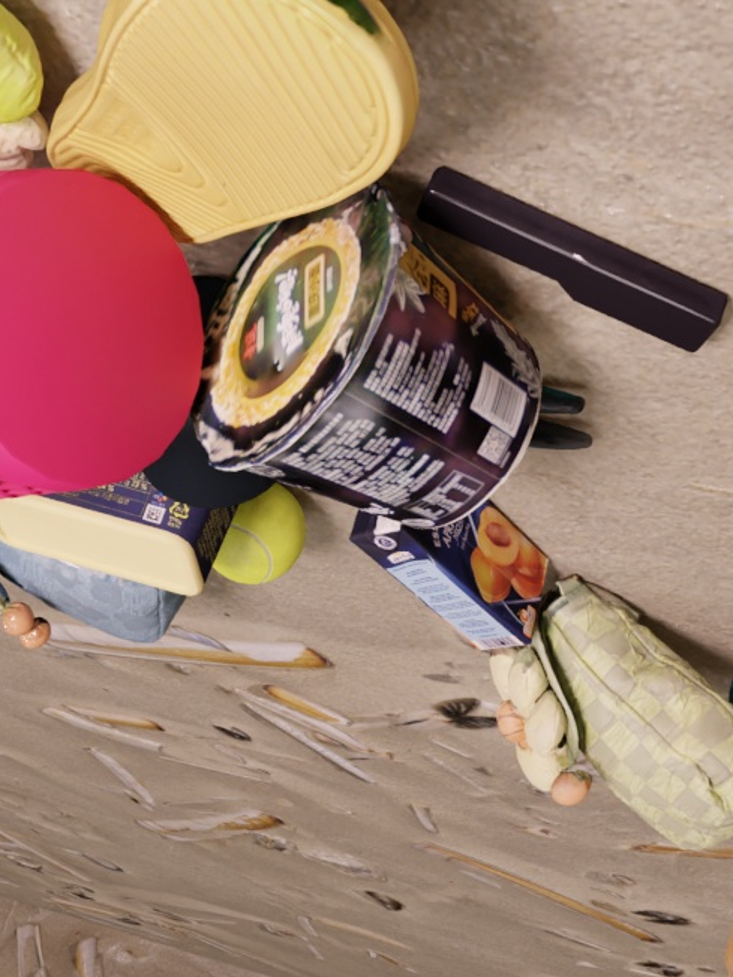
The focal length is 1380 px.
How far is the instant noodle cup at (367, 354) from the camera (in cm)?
60.9
